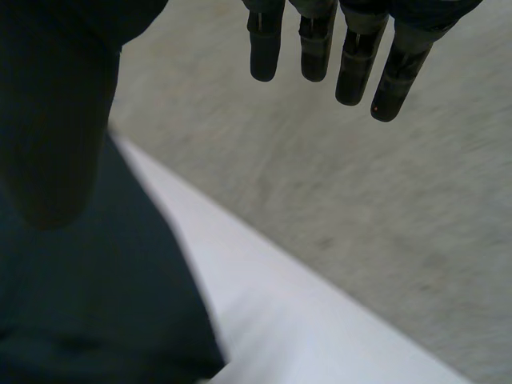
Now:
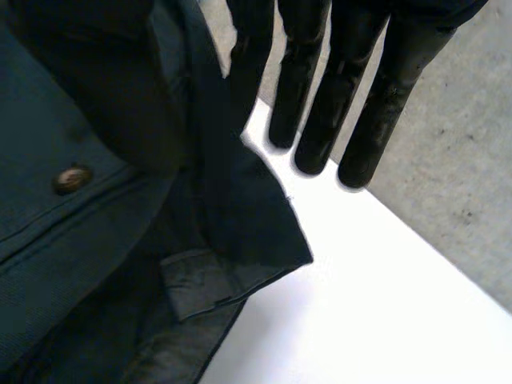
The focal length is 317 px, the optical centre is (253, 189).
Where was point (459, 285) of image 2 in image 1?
[329, 294]
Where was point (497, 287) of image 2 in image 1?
[353, 290]
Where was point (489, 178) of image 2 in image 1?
[334, 214]
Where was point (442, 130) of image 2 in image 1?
[300, 183]
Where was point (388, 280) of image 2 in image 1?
[276, 303]
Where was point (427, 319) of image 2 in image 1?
[306, 326]
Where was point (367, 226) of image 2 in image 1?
[258, 263]
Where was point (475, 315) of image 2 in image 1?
[340, 314]
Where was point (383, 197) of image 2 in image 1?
[269, 236]
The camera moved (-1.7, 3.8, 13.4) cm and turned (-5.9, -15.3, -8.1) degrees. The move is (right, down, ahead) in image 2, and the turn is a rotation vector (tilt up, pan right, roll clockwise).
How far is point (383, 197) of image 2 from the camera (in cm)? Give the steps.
Same point in image 1: (269, 236)
Lens distortion: small
Corrected for the turn = (269, 236) rotated by (5.9, 15.3, 8.1) degrees = (351, 212)
Disparity in x = 351 - 383 = -32 px
Pixels from centre = 351 - 253 = 98 px
Depth = (focal length * move right - pixels from centre * move ahead) / disparity = (317 * (-1.7) - 98 * 13.4) / (-32) = (-538.9 - 1313.2) / (-32) = -1852.1 / (-32) = 57.9 cm
